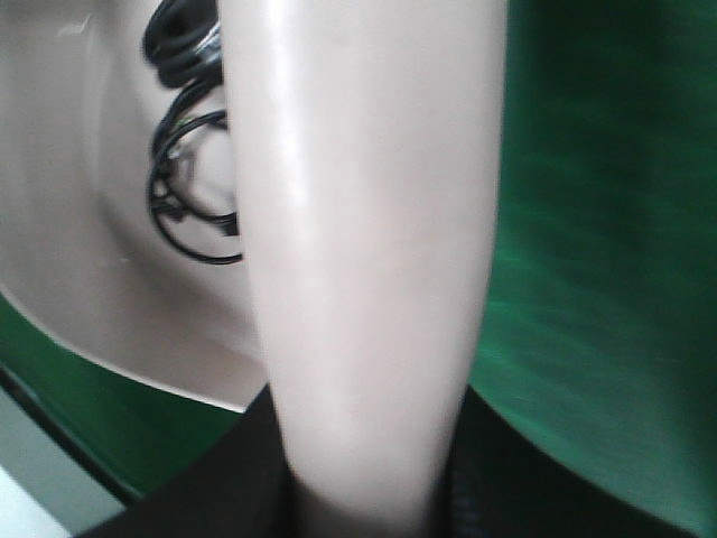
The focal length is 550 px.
Q1. Depth check: which is nearer the camera, the broom at (364, 223) or the dustpan at (78, 247)?
A) the dustpan
B) the broom
A1. B) the broom

Q2. Find the depth of the spot at (21, 220).
A) 14.0 in
B) 6.2 in
C) 9.3 in
D) 21.2 in
A2. C) 9.3 in

Q3. Tell me the distance from the viewpoint to the spot at (114, 205).
A) 10.8 in
B) 5.9 in
A3. A) 10.8 in

Q4. The spot at (464, 318) is less than 2 in from camera, true?
A) Yes
B) No
A4. B) No

Q5. Say how much deeper the spot at (210, 99) sits than the spot at (222, 29).
A) 1.5 in
B) 3.2 in
C) 15.4 in
D) 7.0 in
A5. D) 7.0 in

Q6. How far would I have to move to get from the spot at (464, 318) to the broom at (364, 223) in a straight line in inches?
A6. 0.8 in

